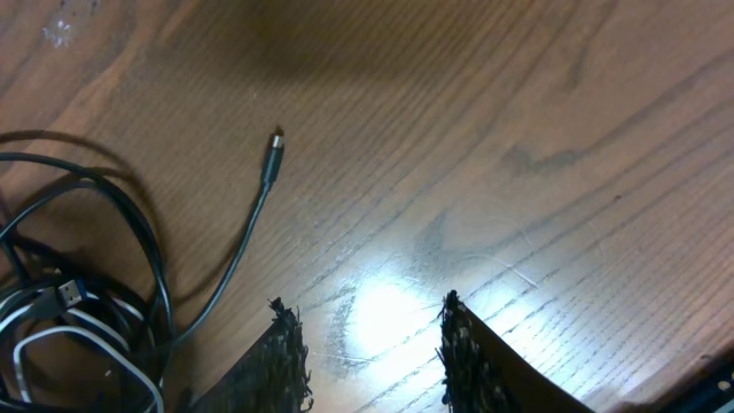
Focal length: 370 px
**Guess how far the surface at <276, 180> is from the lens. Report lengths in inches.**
That's 9 in.

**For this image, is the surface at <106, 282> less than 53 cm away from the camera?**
Yes

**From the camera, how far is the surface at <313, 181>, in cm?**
It's roughly 22 cm from the lens.

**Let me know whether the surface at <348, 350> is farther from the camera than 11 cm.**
Yes

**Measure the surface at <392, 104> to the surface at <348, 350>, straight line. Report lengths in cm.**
It's about 16 cm.

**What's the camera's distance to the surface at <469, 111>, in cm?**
21 cm.

